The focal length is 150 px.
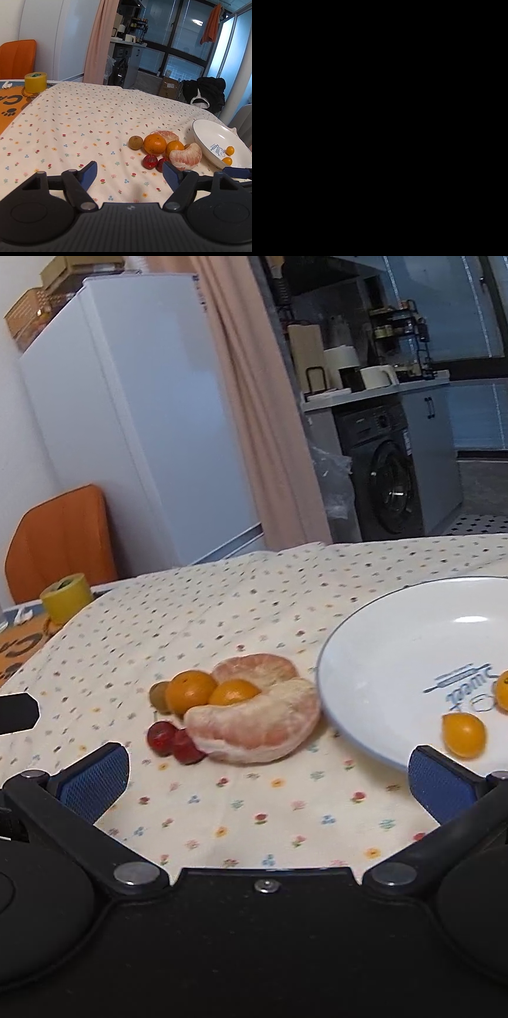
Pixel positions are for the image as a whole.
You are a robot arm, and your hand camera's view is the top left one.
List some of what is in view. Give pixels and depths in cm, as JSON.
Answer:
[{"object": "yellow tape roll", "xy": [35, 82], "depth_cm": 36.6}, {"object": "brown round fruit", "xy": [136, 142], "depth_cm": 26.4}, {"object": "white plate", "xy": [203, 133], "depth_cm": 36.0}]

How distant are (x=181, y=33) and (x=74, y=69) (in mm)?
2256

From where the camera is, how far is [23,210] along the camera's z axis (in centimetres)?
4.6

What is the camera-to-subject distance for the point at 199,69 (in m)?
2.36

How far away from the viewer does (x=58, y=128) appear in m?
0.27

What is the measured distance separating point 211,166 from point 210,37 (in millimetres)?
2042

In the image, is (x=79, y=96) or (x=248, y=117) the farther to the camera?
(x=248, y=117)

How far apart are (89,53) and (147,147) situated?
1073mm

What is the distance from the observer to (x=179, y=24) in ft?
6.80

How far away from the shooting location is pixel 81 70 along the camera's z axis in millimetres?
1091

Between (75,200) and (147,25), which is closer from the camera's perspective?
(75,200)

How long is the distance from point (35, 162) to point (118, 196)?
0.14 meters

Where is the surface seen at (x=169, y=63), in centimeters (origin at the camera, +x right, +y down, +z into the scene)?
(83.7, -122.5, 253.9)

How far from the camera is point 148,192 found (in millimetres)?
198

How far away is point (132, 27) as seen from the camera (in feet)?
7.56

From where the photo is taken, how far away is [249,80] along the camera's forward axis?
2.951 ft

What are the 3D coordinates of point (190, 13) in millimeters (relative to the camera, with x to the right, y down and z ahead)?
(1178, -2128, 1880)

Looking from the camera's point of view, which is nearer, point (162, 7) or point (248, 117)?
point (248, 117)
